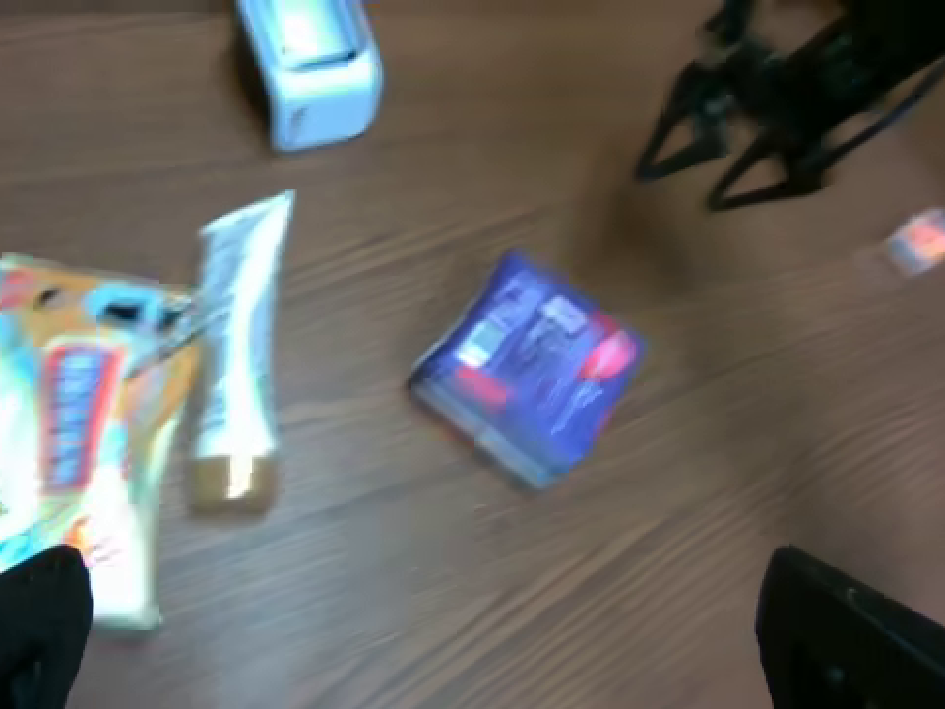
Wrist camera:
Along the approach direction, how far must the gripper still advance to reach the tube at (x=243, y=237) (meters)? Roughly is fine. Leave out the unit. 0.35
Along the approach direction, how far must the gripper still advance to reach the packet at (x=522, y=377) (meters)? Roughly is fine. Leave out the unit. 0.31
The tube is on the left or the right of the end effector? left
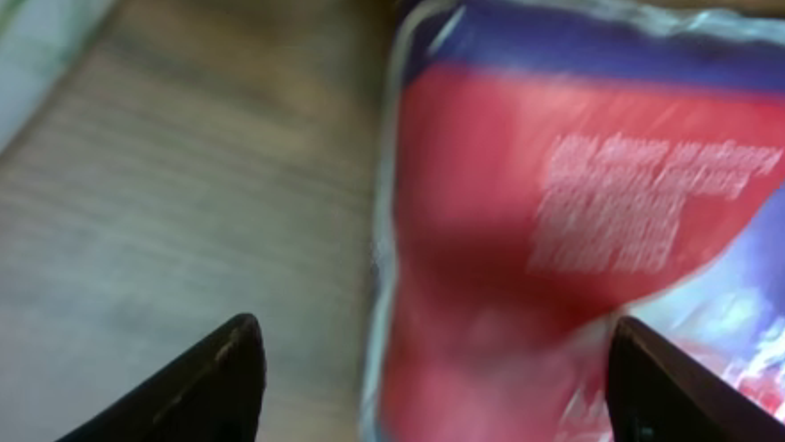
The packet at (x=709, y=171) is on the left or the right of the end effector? right
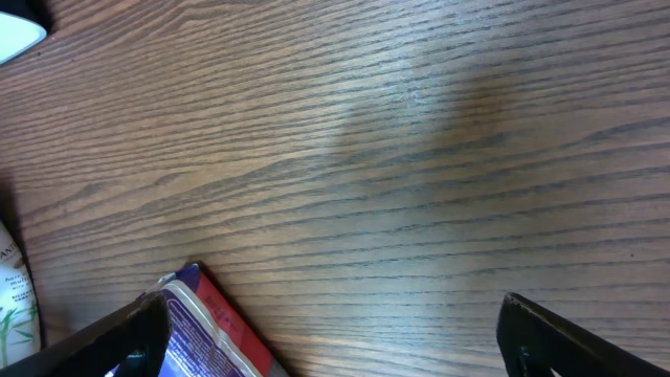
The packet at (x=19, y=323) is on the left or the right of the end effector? left
